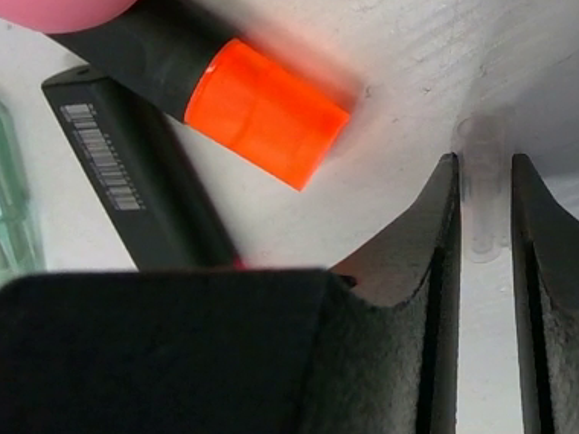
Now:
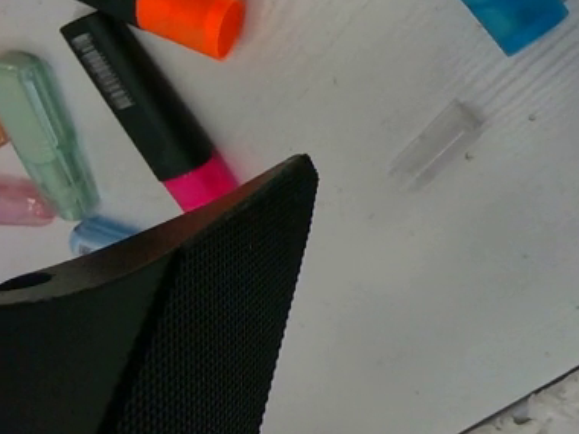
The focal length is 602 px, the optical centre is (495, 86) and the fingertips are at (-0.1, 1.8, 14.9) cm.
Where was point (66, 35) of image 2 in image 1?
[51, 97]
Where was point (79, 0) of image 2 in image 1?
[82, 58]
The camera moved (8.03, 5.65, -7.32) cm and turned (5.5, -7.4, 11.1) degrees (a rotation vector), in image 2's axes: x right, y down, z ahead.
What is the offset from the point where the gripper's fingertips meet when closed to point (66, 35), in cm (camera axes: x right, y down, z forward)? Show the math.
Same point in image 1: (51, 97)
Lens distortion: small
Corrected for the turn = (51, 97) rotated by (-5.5, 7.4, -11.1) degrees = (171, 224)
Disparity in y = 224 - 35 = 189 px
Pixels from centre = 224 - 86 = 138 px
Depth = (focal length * move down - pixels from centre * move ahead) / disparity = (602 * 5.65 - 138 * (-7.32)) / 189 = (3401.3 - (-1010.16)) / 189 = 4411.46 / 189 = 23.3 cm
Right of the camera ~ -16.9 cm
Down from the camera ~ -2.0 cm
From the fingertips = (right, down, depth) - fingertips = (-16.9, -2.0, 23.3) - (-0.1, 1.8, 14.9) = (-16.8, -3.8, 8.4) cm
Would closing now pinch that exact spot? no
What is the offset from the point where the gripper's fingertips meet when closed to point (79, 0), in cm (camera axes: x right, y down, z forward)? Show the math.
Same point in image 1: (82, 58)
Lens distortion: small
Corrected for the turn = (82, 58) rotated by (-5.5, 7.4, -11.1) degrees = (193, 183)
Disparity in y = 183 - 0 = 183 px
Pixels from centre = 183 - 86 = 97 px
Depth = (focal length * move down - pixels from centre * move ahead) / disparity = (602 * 5.65 - 97 * (-7.32)) / 183 = (3401.3 - (-710.04)) / 183 = 4111.34 / 183 = 22.5 cm
Right of the camera ~ -15.8 cm
Down from the camera ~ -3.3 cm
From the fingertips = (right, down, depth) - fingertips = (-15.8, -3.3, 22.5) - (-0.1, 1.8, 14.9) = (-15.7, -5.1, 7.6) cm
Would closing now pinch that exact spot? no
